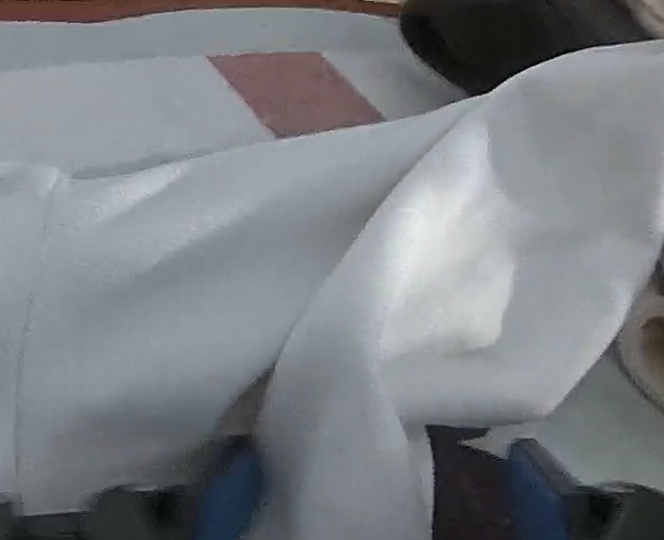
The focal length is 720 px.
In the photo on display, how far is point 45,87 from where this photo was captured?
0.236 metres

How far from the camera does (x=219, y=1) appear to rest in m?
0.344

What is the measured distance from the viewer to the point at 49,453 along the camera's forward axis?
153 millimetres

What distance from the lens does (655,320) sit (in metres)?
0.277

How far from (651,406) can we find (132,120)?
0.234 m

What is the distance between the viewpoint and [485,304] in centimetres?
18.4

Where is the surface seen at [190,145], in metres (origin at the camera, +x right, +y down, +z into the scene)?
(-0.051, -0.044, 0.251)

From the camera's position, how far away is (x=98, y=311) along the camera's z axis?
17.2 cm

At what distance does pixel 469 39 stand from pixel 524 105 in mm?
156

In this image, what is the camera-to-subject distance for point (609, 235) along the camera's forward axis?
18.1cm

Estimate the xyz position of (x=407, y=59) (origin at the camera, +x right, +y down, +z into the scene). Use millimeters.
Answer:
(41, -118, 389)

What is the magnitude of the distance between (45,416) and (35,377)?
0.011 metres

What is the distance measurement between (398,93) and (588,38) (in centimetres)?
10.2

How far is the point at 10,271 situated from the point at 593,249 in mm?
155

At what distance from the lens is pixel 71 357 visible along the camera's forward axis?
165mm

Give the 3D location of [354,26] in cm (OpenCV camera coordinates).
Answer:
(1.2, -13.8, 39.2)

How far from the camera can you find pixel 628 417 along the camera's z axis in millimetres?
263
